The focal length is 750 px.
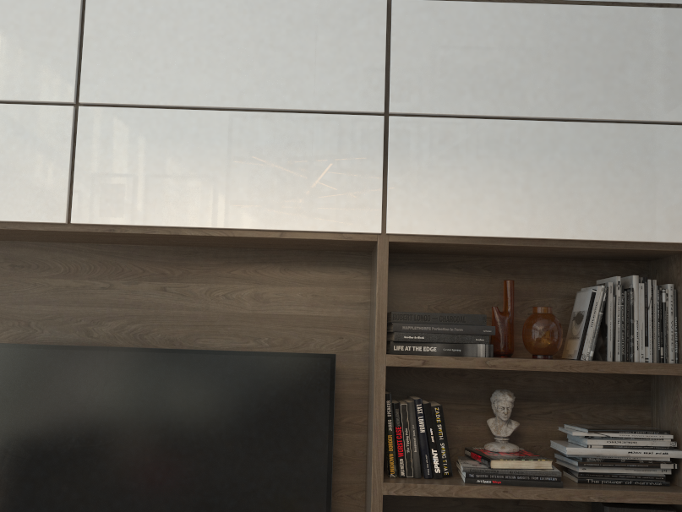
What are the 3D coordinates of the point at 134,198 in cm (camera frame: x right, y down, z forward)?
(-66, -18, 237)

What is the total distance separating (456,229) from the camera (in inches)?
93.7

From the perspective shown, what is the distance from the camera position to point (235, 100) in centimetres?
241

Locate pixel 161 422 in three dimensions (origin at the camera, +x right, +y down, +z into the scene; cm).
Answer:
(-60, 56, 248)

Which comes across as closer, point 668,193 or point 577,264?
point 668,193

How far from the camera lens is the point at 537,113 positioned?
2.43m

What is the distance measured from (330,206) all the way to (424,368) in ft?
2.31

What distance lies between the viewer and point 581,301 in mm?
2563

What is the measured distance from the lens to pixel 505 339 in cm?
255

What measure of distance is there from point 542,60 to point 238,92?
988 mm

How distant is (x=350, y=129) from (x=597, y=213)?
32.7 inches

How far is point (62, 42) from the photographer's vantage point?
2421 millimetres

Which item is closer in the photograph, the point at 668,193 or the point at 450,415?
the point at 668,193

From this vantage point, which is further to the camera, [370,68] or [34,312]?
[34,312]

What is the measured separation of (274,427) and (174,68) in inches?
48.1

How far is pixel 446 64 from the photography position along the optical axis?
8.01 ft

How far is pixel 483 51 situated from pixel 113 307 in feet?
5.08

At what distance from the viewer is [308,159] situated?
2396 mm

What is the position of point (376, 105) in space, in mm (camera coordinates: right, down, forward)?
(114, -486, 2420)

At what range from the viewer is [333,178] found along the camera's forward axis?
239cm

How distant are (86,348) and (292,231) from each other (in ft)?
2.67
